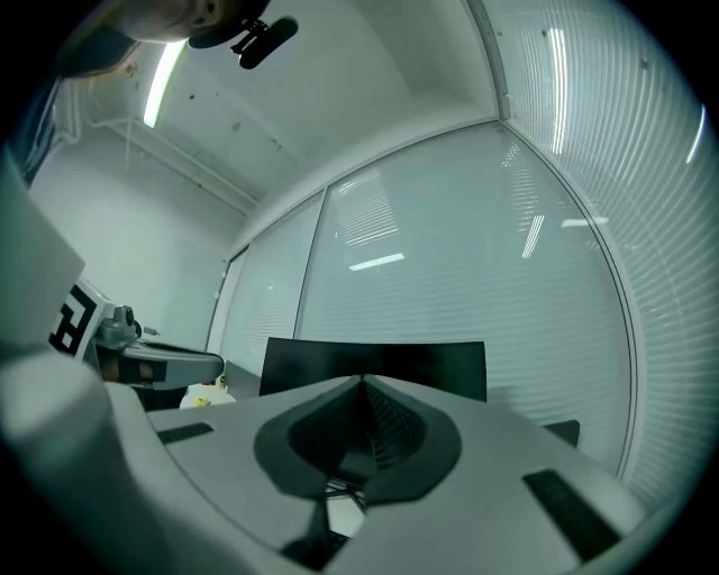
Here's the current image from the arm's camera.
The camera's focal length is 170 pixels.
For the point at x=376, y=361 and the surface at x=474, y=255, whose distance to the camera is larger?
The surface at x=474, y=255.

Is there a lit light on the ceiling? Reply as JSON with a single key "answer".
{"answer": "yes"}

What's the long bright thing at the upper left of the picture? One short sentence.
It's a lit tube-style ceiling light.

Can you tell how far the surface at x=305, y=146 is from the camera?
~173.7 cm.

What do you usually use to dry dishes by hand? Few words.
A dish towel

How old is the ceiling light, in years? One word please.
Unknown

